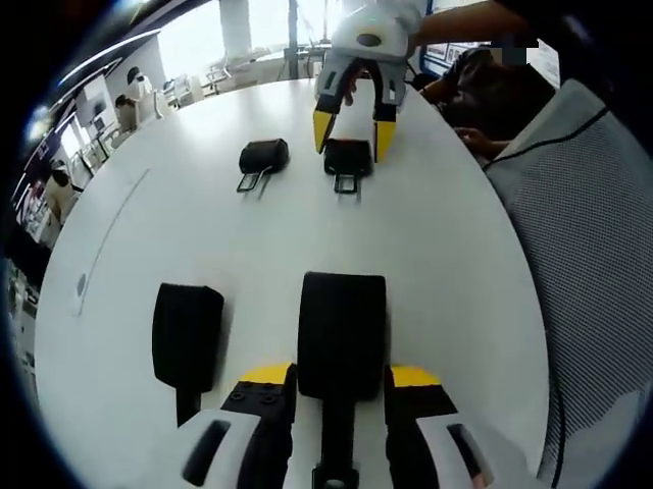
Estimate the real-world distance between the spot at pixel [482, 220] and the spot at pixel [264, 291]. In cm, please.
21.6
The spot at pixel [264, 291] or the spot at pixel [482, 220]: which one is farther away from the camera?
spot at pixel [482, 220]
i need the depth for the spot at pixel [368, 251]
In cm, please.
16.6
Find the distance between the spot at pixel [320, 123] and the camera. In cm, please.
19.2
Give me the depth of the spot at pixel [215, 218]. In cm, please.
18.4
